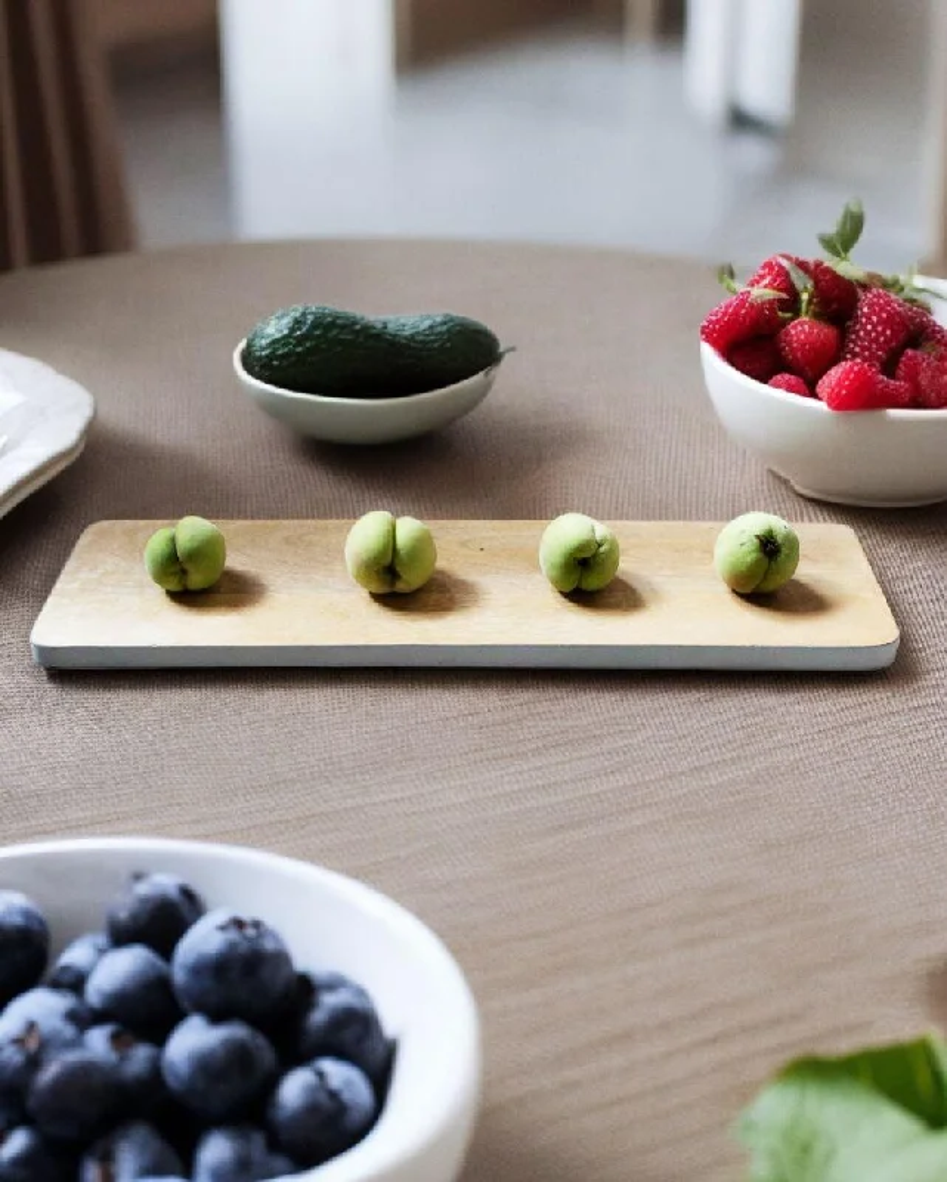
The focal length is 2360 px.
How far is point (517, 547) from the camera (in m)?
0.931
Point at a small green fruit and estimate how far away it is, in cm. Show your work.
Position in the image: (390, 553)
Edges: (346, 544), (436, 563)
Apparent size = √((436 − 346)² + (563 − 544)²) = 92 px
Physical size ≈ 3.5 cm
Depth = focal length × physical size ÷ apparent size = 2360 × 3.5 ÷ 92 = 89.8 cm
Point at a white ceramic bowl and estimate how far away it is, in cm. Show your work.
Position in the image: (364, 410)
Edges: (251, 398), (479, 404)
Apparent size = √((479 − 251)² + (404 − 398)²) = 228 px
Physical size ≈ 9.7 cm
Depth = focal length × physical size ÷ apparent size = 2360 × 9.7 ÷ 228 = 100.4 cm
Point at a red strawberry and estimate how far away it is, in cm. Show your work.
Position in the image: (876, 328)
Edges: (863, 359), (891, 293)
Apparent size = √((891 − 863)² + (359 − 293)²) = 72 px
Physical size ≈ 2.9 cm
Depth = focal length × physical size ÷ apparent size = 2360 × 2.9 ÷ 72 = 95.1 cm
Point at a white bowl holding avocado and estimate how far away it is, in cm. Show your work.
Position in the image: (367, 373)
Edges: (234, 367), (497, 370)
Apparent size = √((497 − 234)² + (370 − 367)²) = 263 px
Physical size ≈ 11.2 cm
Depth = focal length × physical size ÷ apparent size = 2360 × 11.2 ÷ 263 = 100.5 cm
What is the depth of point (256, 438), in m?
1.040
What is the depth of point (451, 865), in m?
0.762
